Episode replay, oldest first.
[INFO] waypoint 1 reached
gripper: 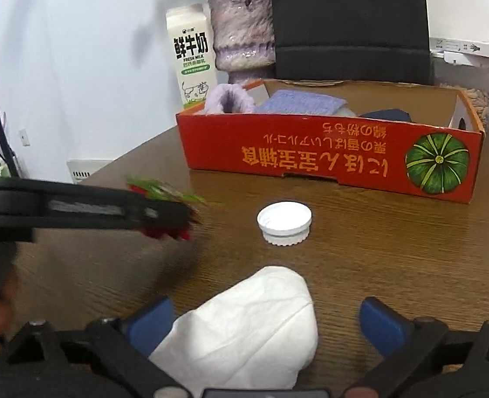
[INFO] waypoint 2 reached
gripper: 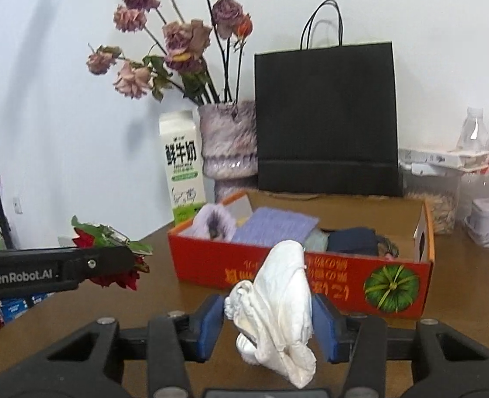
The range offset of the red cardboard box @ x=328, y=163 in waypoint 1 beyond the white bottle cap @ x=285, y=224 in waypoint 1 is 2.6 inches.
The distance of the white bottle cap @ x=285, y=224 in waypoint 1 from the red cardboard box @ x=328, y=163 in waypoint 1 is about 3.9 inches.
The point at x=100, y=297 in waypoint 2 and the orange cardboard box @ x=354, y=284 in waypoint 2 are 13.3 inches apart.
